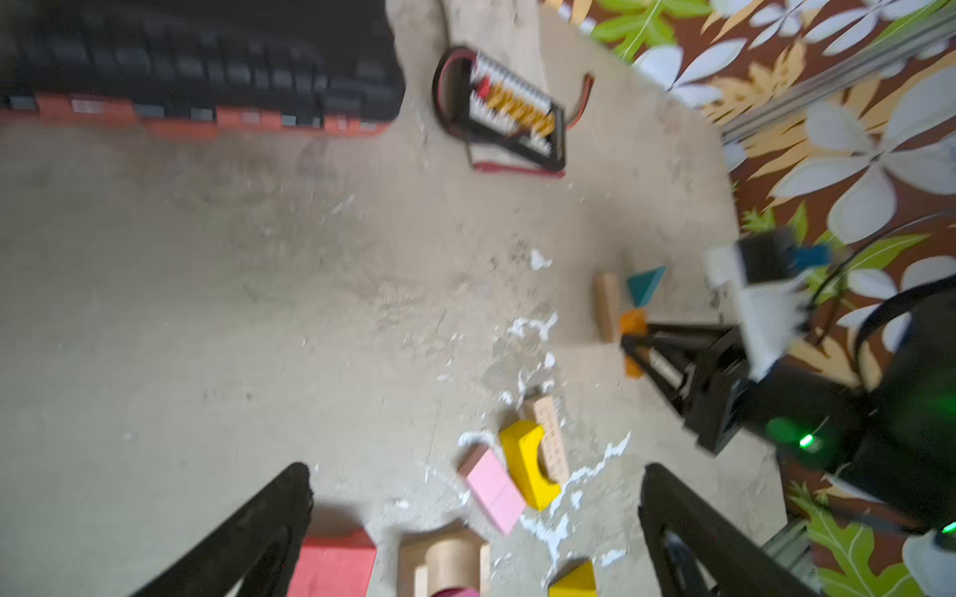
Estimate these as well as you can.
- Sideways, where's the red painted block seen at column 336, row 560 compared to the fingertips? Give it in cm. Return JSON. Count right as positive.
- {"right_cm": -7.8}
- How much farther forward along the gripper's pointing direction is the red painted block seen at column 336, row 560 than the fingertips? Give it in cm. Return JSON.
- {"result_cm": 4.8}
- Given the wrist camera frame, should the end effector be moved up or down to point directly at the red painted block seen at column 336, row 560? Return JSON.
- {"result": "down"}
